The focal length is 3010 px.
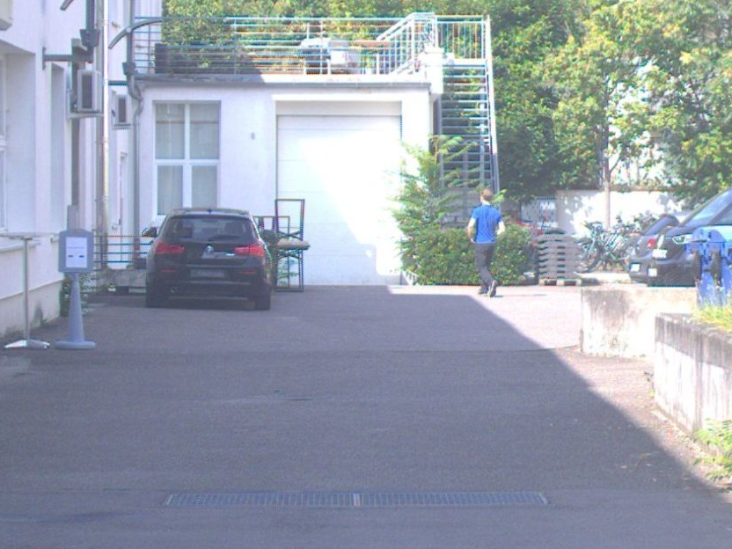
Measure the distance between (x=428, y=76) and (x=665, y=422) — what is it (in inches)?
1476

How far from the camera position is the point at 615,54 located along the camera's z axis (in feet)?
213

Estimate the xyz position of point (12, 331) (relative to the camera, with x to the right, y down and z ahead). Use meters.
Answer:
(-3.54, 0.56, 30.34)

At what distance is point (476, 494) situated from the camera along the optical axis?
55.6 feet

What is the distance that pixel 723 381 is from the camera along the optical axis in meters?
19.2

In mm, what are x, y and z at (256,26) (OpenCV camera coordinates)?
(-2835, -6383, 78253)

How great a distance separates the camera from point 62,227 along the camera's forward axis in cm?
3479

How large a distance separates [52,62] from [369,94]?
78.5 feet

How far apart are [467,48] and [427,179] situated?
8.74 feet

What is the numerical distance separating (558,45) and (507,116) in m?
3.36

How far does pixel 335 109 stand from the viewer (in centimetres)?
5884

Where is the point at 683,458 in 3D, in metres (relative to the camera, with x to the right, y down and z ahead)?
(1.99, 1.15, 18.89)

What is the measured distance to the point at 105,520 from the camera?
15.4 m

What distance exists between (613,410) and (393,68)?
46632 millimetres

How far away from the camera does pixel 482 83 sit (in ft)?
226

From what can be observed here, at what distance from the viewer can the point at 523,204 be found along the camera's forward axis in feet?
192

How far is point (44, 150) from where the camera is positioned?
3462cm

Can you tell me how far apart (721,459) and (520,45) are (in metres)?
50.9
